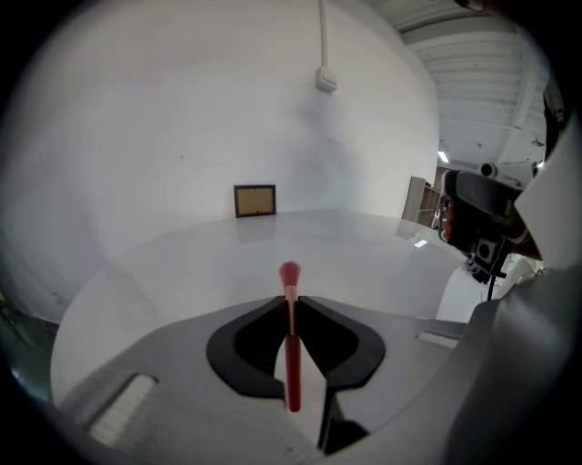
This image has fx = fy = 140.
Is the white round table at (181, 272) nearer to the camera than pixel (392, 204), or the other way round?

the white round table at (181, 272)

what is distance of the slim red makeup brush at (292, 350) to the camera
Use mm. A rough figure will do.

approximately 90 millimeters

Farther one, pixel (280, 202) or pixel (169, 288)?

pixel (280, 202)

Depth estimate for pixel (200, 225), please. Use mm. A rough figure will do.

approximately 451 millimeters

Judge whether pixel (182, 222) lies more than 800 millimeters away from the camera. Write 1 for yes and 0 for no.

0

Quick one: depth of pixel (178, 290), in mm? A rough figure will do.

approximately 180 millimeters

